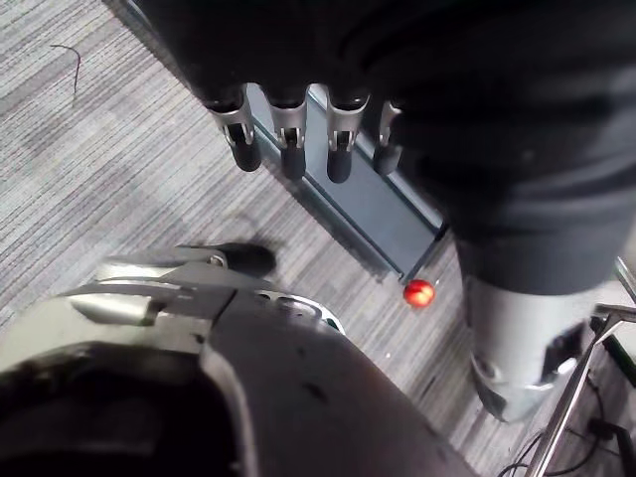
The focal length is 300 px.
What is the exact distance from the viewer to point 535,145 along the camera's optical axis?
5.3cm

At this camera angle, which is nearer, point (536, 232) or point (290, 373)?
point (536, 232)

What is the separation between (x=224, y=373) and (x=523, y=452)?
0.750 metres

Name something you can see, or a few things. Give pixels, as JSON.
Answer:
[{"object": "floor", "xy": [100, 149]}]

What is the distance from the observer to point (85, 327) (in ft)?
0.331

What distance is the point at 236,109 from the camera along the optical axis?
0.121m

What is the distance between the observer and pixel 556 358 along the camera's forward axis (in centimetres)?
8.6

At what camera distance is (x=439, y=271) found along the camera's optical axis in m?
0.556

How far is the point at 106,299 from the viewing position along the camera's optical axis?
0.376 ft

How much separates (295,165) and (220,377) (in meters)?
0.132

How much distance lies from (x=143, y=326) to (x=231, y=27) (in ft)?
0.309

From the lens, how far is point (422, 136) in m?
0.067

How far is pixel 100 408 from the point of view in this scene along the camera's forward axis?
0.070 m

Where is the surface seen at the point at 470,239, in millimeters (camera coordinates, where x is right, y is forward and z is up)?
(35, 74, 2)

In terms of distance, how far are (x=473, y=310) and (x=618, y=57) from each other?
67mm

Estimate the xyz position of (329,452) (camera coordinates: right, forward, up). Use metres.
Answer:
(0.001, 0.062, -0.042)

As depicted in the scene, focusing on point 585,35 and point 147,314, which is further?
point 147,314
